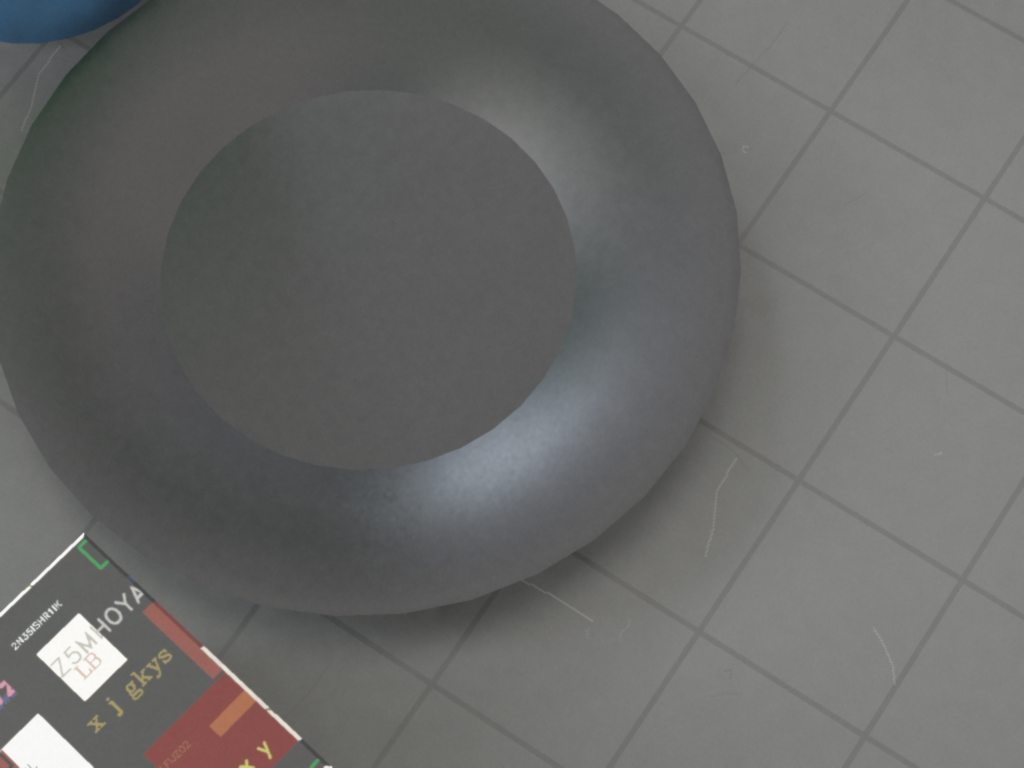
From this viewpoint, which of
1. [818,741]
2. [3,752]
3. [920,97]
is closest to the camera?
[3,752]

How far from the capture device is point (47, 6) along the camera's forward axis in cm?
57.1

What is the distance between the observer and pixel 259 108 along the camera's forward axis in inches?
22.55

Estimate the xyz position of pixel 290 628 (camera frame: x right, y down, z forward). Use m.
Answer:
(-0.049, 0.054, 0.530)

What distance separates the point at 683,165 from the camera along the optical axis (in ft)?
1.826

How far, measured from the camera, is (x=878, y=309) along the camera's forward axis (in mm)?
557

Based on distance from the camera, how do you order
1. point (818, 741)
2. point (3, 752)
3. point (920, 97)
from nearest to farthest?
point (3, 752), point (818, 741), point (920, 97)

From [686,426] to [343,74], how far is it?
12.3 cm

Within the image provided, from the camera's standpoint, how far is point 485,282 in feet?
1.826

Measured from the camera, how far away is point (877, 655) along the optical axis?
1.728ft

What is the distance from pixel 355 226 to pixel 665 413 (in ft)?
0.289

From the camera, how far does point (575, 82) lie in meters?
0.567

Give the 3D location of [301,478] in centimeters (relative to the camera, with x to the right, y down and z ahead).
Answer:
(-4.7, 2.1, 53.7)

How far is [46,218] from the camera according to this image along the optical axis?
55.4 cm

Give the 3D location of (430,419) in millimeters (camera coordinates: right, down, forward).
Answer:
(-19, 8, 544)

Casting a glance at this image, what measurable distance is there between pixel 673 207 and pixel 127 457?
0.137m

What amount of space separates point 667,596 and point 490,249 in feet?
0.302

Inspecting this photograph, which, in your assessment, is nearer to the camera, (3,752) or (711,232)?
(3,752)

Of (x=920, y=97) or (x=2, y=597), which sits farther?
(x=920, y=97)

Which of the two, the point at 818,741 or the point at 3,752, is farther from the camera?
the point at 818,741

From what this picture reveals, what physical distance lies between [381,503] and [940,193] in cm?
15.3

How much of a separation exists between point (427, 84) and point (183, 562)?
13.3 cm

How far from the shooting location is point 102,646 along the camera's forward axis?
44.9cm
